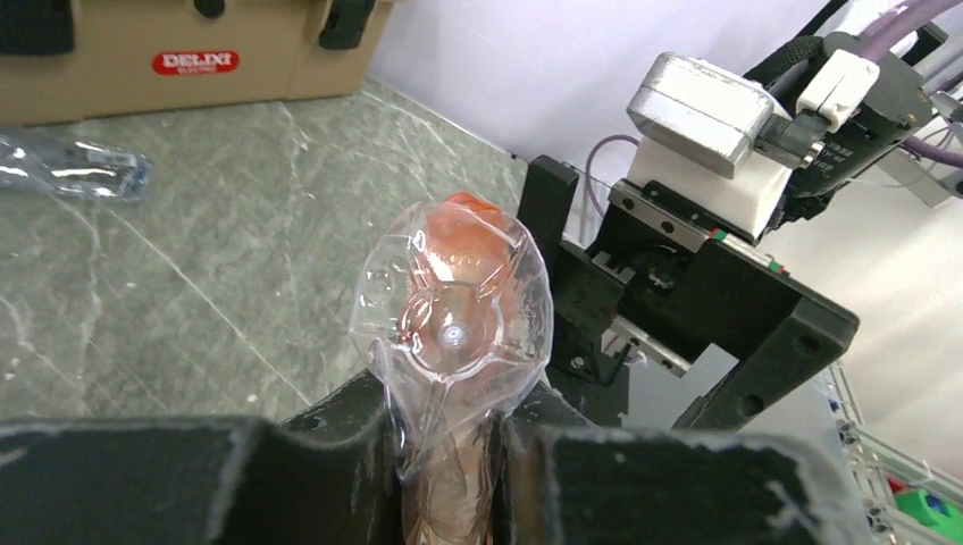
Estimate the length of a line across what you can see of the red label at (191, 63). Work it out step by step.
Real size ~ 7.5 cm
Endpoints: (152, 65), (238, 61)
Size in pixels = sqrt((238 - 152)**2 + (65 - 61)**2) = 86 px
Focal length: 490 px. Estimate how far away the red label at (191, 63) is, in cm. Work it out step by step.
Distance from the camera = focal length * real size / size in pixels = 490 * 7.5 / 86 = 42.7 cm
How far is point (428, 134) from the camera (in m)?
0.674
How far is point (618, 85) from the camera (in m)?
0.685
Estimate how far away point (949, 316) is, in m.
0.912
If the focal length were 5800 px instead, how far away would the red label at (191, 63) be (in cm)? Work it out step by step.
Distance from the camera = focal length * real size / size in pixels = 5800 * 7.5 / 86 = 505.8 cm
